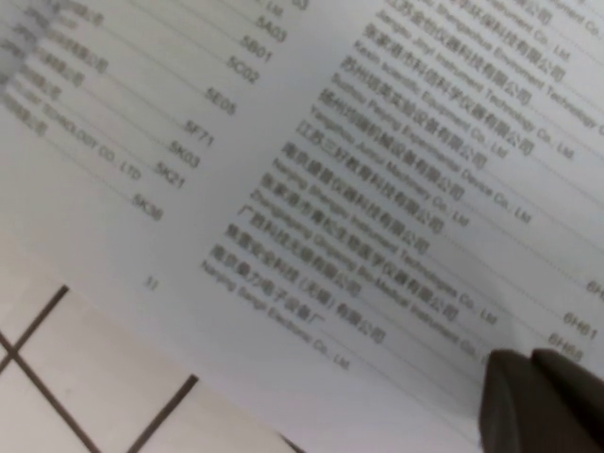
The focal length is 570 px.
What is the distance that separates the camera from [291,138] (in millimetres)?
146

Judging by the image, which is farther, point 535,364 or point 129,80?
point 129,80

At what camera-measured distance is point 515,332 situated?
0.132 m

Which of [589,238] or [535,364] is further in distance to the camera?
[589,238]

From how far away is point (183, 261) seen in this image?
0.147m

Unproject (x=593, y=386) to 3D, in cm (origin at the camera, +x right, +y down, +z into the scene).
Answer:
(5.0, 2.5, 9.8)

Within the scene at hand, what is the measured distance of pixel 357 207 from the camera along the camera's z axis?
0.142 metres

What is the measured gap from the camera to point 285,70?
0.486ft

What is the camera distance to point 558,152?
136 mm

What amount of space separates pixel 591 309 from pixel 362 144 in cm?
6.5

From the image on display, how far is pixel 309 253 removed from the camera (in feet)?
0.467

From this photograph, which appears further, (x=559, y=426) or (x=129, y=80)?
(x=129, y=80)

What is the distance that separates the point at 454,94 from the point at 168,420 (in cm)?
11.3

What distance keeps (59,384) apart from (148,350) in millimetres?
27

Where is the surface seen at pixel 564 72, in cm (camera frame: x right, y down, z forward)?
(6.3, -4.0, 13.8)

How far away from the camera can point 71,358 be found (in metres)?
0.163

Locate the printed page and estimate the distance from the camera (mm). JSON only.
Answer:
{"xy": [330, 189], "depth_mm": 143}

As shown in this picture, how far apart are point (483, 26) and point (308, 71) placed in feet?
0.146
